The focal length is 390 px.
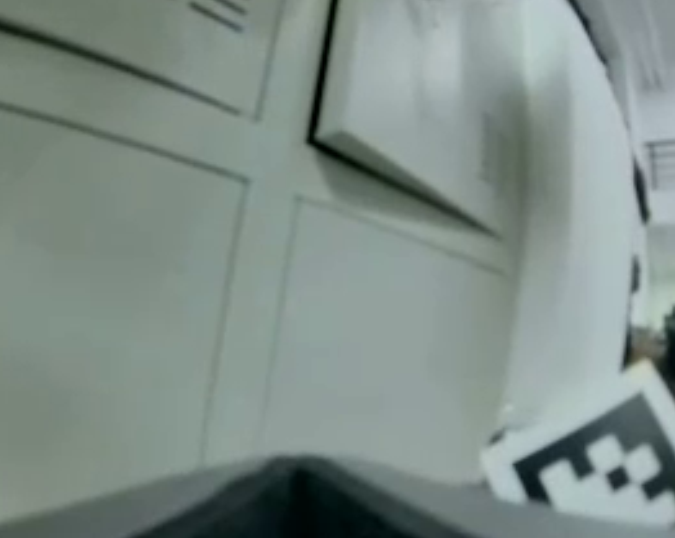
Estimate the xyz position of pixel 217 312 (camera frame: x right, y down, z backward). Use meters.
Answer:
(-0.054, 0.020, -0.167)

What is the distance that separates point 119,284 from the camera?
0.137 meters

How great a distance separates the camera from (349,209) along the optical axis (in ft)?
0.724

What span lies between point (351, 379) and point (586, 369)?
1.379 ft

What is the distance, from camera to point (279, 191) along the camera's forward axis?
187 millimetres

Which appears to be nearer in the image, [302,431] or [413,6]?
[302,431]

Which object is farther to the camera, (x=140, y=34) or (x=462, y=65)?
(x=462, y=65)

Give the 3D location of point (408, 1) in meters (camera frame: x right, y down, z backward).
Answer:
(0.051, -0.181, -0.231)

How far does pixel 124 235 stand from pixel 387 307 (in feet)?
0.542

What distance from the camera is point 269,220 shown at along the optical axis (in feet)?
0.604

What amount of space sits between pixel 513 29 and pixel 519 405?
1.366 feet

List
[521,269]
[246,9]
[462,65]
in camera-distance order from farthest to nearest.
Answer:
[521,269] > [462,65] > [246,9]

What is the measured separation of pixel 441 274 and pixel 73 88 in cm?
25.8

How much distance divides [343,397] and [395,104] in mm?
179

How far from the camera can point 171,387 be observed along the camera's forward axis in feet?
0.501

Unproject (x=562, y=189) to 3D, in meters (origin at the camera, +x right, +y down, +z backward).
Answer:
(0.241, -0.084, -0.382)

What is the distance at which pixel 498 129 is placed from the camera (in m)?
0.341

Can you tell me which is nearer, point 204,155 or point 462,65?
point 204,155

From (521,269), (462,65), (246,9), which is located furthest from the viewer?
(521,269)

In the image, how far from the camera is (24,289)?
0.368ft

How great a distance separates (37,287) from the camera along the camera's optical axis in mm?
115

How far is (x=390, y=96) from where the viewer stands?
8.49 inches

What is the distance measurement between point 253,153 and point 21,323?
0.123 meters
